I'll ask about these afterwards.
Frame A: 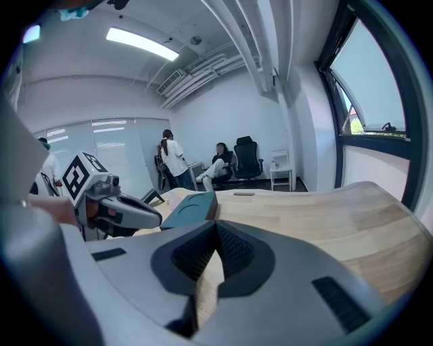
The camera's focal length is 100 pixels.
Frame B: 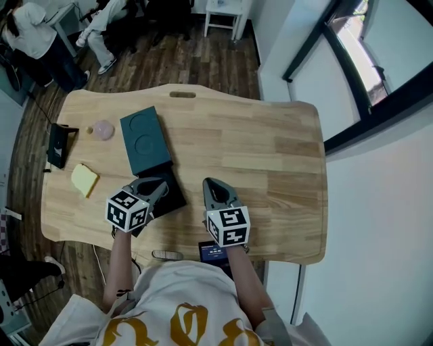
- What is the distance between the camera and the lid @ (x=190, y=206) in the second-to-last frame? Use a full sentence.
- In camera coordinates, the lid @ (x=190, y=206) in the second-to-last frame has a depth of 38.2 centimetres.
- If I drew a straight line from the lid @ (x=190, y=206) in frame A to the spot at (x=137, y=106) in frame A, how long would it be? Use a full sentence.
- As the crow flies, the lid @ (x=190, y=206) in frame A to the spot at (x=137, y=106) in frame A is 331.2 centimetres.
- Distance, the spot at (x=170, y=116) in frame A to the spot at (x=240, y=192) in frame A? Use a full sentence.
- In the real scene, the spot at (x=170, y=116) in frame A and the spot at (x=240, y=192) in frame A are separated by 358.1 centimetres, point to point.
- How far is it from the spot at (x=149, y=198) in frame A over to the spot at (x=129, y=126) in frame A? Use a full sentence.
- The Euclidean distance from the spot at (x=149, y=198) in frame A to the spot at (x=129, y=126) in frame A measures 264.8 centimetres.
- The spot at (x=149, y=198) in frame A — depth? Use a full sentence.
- The distance between the lens and the spot at (x=149, y=198) in frame A is 59.2 centimetres.
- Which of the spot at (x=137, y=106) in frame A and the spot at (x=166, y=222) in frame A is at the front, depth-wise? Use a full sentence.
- Looking at the spot at (x=137, y=106) in frame A and the spot at (x=166, y=222) in frame A, what sits nearer the lens is the spot at (x=166, y=222) in frame A.
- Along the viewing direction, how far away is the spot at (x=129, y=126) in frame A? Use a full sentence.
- Seen from the camera, the spot at (x=129, y=126) in frame A lies at a depth of 203.3 centimetres.
